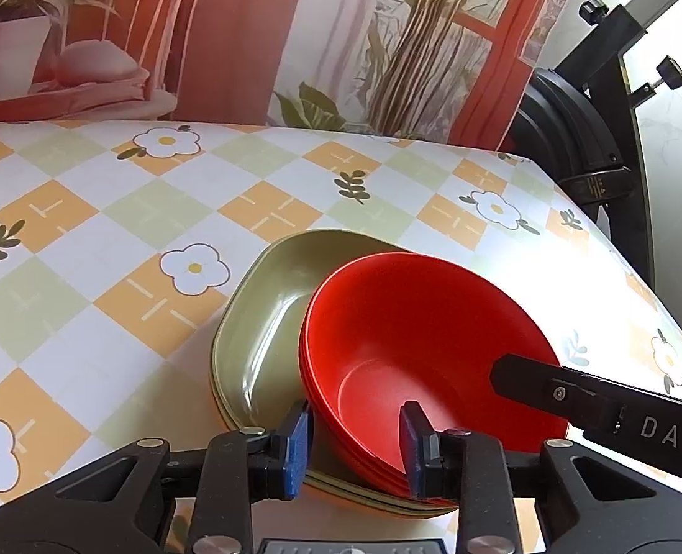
Based on this photo, what's the distance between the black exercise machine near 611,130 and the table near 52,266 in centimeters? Digits only. 79.7
is the table near 52,266 further away than 40 cm from cam no
What distance is there between the spot at 18,127 and the spot at 506,261 in centimeters? Digits only. 45.5
Can you tell how far the spot at 18,127 is from the camera in centimeters? Digits only. 32.9
Tell me how far into the scene the spot at 181,399 sits, measured from the camera. [centimeters] Digits only. 21.9
Report the depth value at the black exercise machine near 611,130. [centimeters] Digits only. 66.5
